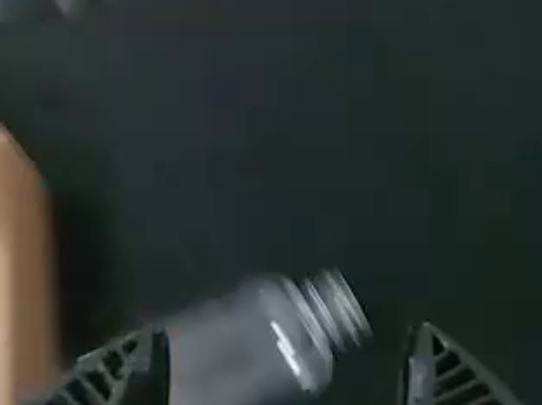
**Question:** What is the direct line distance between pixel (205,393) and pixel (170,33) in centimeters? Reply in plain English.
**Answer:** A straight line from pixel (205,393) to pixel (170,33) would be 18.5 centimetres long.

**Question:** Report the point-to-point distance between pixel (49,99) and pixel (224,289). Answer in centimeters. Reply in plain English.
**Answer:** The direct distance between pixel (49,99) and pixel (224,289) works out to 14.7 centimetres.

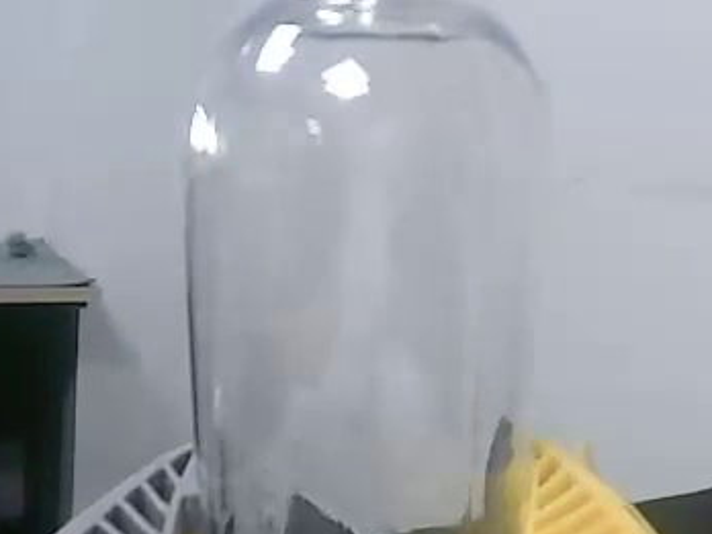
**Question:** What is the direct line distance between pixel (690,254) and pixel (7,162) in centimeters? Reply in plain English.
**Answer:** A straight line from pixel (690,254) to pixel (7,162) would be 125.1 centimetres long.

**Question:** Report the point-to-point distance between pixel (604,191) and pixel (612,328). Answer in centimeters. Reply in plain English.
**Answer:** The direct distance between pixel (604,191) and pixel (612,328) works out to 9.8 centimetres.

